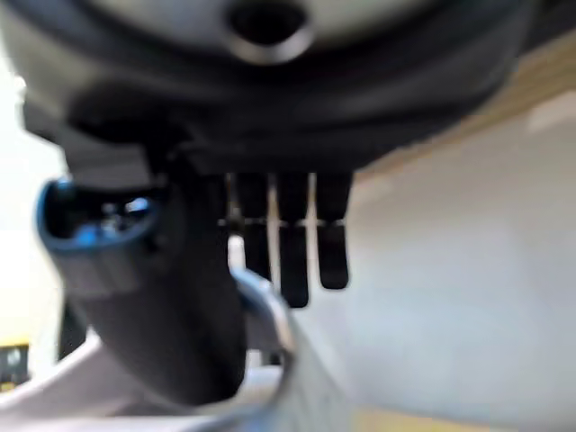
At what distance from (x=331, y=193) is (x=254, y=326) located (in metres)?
0.066

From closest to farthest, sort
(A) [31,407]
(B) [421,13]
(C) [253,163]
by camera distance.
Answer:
(B) [421,13]
(C) [253,163]
(A) [31,407]

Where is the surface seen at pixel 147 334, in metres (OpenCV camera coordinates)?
(-0.033, 0.026, 0.064)

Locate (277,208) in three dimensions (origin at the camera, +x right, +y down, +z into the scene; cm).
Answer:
(-0.5, -0.8, 13.6)

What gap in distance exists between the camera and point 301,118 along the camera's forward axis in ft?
0.156

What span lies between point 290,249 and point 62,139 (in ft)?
0.324

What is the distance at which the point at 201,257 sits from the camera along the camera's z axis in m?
0.064

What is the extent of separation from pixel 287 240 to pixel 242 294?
3.7cm

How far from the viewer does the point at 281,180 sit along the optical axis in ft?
0.407

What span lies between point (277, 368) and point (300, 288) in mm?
38

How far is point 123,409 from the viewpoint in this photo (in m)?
0.109

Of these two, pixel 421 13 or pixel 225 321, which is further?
pixel 225 321

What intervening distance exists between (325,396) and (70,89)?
0.112m

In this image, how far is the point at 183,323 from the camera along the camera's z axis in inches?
2.60

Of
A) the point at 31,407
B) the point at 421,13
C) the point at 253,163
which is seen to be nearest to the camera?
the point at 421,13

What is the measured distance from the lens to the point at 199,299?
66 millimetres

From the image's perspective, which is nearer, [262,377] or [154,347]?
[154,347]

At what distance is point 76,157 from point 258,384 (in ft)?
0.293

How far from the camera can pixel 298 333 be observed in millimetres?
99

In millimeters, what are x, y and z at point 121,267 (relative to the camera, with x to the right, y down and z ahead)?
(-31, 8, 51)

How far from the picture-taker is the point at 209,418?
0.234 ft

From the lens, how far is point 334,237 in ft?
0.425

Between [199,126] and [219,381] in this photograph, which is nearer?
[199,126]
